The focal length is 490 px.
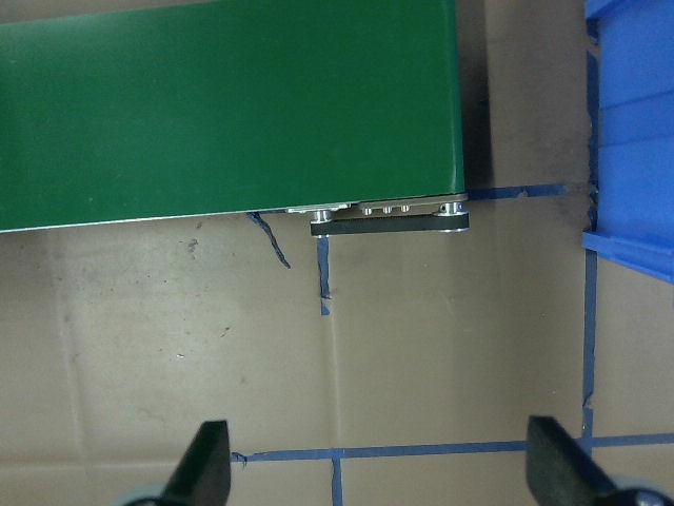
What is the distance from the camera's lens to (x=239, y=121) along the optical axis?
1.177 feet

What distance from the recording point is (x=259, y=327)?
454 millimetres

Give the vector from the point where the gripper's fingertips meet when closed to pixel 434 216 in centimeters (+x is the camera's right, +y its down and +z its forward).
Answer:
(5.9, -8.5, 20.3)

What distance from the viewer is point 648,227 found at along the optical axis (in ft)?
1.150

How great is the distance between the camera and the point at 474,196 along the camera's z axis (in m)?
0.428

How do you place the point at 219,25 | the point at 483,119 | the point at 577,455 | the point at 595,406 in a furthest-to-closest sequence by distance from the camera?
1. the point at 595,406
2. the point at 483,119
3. the point at 219,25
4. the point at 577,455

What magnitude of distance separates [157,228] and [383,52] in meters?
0.248

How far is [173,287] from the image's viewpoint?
450 millimetres

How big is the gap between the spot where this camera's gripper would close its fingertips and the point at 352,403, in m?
0.314

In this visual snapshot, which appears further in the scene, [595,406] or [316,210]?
[595,406]

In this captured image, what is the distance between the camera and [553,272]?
437 millimetres

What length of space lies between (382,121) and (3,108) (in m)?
0.281

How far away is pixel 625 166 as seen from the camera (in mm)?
379

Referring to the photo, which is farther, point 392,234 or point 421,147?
point 392,234

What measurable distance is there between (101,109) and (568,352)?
1.447 feet

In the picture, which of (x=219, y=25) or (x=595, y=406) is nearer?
(x=219, y=25)

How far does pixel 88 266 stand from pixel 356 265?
0.245m

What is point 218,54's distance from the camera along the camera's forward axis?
352mm

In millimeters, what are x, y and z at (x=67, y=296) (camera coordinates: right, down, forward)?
(-252, 41, 455)

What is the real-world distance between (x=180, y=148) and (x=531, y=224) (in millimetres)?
299

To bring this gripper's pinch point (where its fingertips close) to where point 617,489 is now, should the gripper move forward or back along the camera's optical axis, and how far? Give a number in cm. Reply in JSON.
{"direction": "back", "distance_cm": 4.8}

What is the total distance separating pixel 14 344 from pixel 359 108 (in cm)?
39.2

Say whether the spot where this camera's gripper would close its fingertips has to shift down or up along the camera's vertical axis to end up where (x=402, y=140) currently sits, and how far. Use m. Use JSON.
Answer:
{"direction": "up", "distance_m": 0.139}

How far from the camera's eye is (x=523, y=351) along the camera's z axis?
1.476 ft

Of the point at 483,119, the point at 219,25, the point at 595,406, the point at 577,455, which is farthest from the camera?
the point at 595,406

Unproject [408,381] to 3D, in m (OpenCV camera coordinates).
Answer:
(0.064, 0.119, 0.458)

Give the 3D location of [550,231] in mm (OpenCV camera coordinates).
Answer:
(186, -19, 432)
